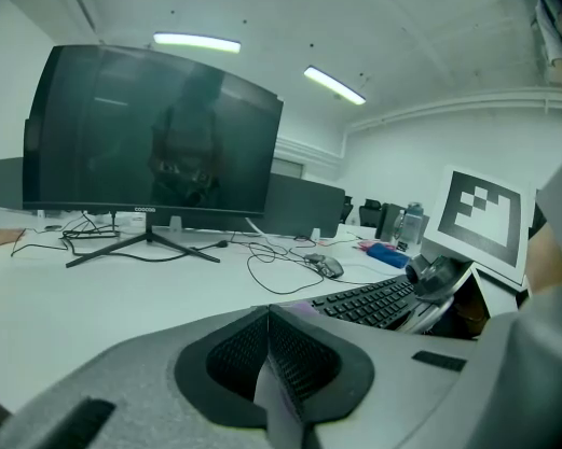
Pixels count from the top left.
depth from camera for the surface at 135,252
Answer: 0.292 m
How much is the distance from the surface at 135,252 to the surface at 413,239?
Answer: 0.963 m
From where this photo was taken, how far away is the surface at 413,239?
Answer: 0.611 m
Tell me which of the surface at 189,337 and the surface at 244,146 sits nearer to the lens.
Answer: the surface at 189,337
